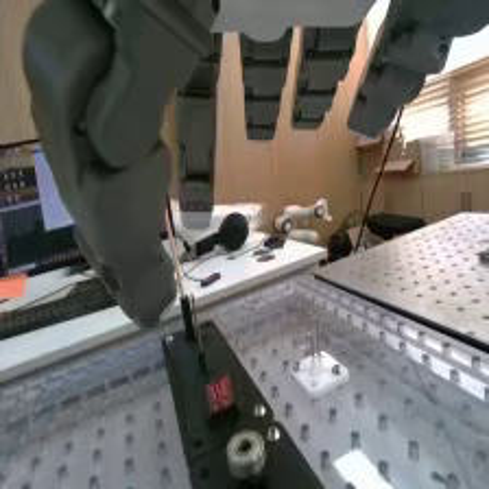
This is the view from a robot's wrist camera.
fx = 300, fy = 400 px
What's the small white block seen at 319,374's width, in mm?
34 mm
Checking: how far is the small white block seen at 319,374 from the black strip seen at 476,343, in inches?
5.6 in
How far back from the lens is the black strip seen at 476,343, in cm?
26.3 cm
